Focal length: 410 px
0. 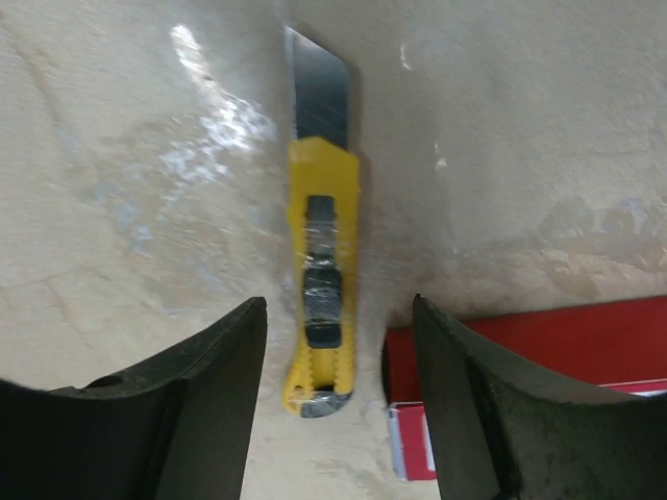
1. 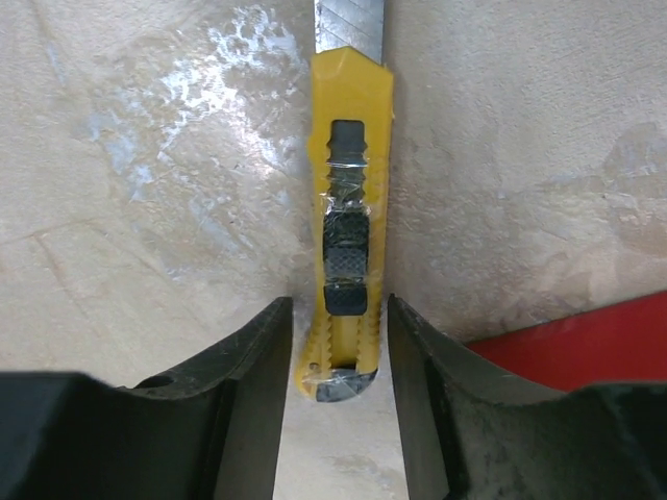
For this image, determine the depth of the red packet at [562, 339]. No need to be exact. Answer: Somewhere near 15cm.
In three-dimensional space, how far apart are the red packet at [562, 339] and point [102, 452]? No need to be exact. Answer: Estimated: 15cm.
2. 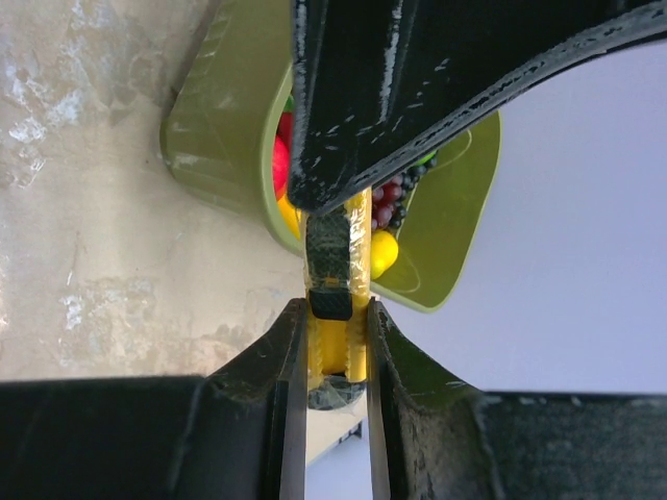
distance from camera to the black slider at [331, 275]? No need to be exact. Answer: Roughly 13cm.
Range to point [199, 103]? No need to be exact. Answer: The camera is 31cm from point [199, 103].
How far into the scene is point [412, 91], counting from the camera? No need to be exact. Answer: Its depth is about 9cm.
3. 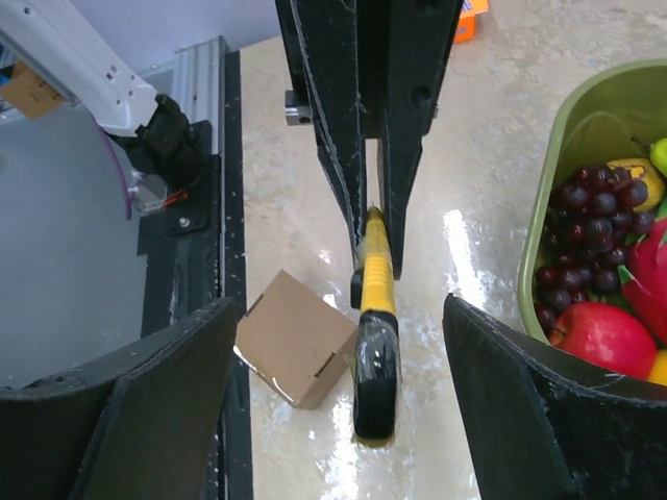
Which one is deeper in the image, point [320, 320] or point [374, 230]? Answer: My answer is point [320, 320].
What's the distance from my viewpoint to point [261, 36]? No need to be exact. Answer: The depth is 75cm.
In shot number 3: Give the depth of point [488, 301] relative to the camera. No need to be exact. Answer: About 45cm from the camera.
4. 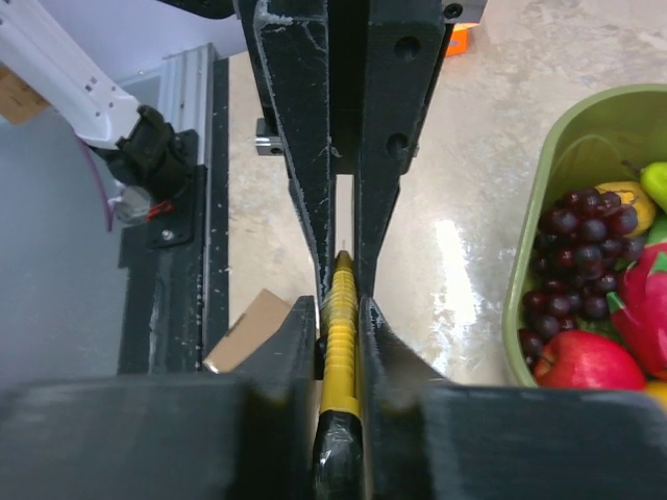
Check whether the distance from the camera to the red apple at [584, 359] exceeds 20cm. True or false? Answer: true
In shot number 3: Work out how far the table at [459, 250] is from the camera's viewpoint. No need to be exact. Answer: That's 48cm.
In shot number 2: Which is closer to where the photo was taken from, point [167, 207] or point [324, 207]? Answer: The closer one is point [324, 207].
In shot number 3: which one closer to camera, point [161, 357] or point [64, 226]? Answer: Point [161, 357].
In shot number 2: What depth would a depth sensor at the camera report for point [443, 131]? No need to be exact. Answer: Roughly 9cm.
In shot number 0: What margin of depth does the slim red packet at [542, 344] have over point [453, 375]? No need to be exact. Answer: About 7cm.
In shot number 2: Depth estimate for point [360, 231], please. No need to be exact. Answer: The camera is 13cm from point [360, 231].
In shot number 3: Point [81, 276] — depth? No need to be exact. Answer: 60cm.
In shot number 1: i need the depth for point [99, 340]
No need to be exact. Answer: I'd say 17cm.
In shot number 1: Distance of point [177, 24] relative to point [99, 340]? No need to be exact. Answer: approx 13cm
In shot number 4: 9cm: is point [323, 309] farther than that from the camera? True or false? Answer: true
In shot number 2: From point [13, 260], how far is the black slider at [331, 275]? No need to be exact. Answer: It's about 29cm.
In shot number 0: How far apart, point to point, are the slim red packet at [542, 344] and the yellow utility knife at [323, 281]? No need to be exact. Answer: Approximately 9cm.
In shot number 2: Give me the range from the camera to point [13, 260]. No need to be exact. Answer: I'd estimate 30cm.
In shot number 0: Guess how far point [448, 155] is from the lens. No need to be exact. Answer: It's about 14cm away.
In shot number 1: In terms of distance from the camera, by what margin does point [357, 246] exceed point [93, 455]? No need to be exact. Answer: Roughly 10cm.
